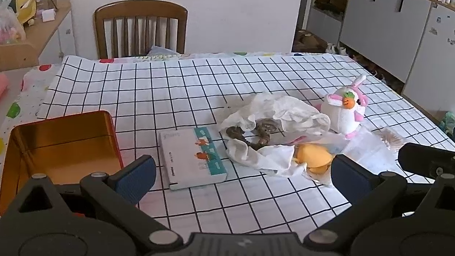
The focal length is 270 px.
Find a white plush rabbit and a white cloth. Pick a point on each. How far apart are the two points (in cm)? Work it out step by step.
White plush rabbit: at (344, 108), depth ~ 48.2 cm
White cloth: at (296, 116), depth ~ 48.6 cm
Gap across the image ~ 9.3 cm
Depth gap = 48.6 - 48.2 = 0.4 cm
Total distance = sqrt(gap across the image**2 + depth gap**2) = sqrt(9.3**2 + 0.4**2) = 9.3 cm
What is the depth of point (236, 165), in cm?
42.6
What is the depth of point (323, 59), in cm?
85.0
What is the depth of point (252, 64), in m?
0.751
